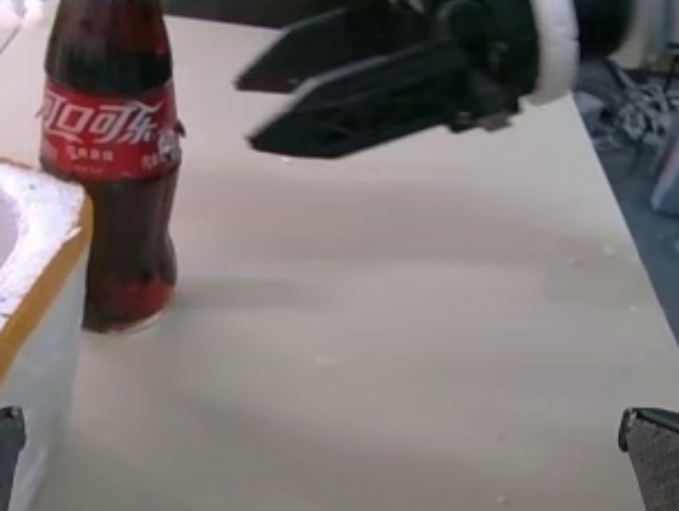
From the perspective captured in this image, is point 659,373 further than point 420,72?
Yes

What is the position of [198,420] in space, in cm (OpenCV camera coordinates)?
(-5.5, 6.5, 34.0)

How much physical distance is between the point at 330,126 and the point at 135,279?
104mm

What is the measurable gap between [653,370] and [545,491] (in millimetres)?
107

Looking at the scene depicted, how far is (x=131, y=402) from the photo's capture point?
0.34 meters

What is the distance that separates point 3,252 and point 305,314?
0.545ft

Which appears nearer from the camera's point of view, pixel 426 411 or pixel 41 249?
pixel 41 249

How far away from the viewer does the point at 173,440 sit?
1.079ft

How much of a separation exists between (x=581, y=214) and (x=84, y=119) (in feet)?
1.02

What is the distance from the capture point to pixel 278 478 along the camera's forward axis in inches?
12.63

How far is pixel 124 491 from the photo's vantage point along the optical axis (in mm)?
303

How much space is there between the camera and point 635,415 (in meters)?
0.10

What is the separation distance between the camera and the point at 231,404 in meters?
0.35

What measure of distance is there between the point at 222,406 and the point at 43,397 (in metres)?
0.09

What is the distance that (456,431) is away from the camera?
358mm

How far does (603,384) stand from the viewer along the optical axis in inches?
15.76

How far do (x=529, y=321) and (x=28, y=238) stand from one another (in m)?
0.25

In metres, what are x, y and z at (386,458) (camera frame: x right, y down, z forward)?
(0.018, 0.078, 0.339)

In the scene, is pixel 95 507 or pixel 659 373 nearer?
pixel 95 507

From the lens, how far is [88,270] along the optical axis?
0.35 m

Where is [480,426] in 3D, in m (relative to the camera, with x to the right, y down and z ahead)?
(0.057, 0.070, 0.363)
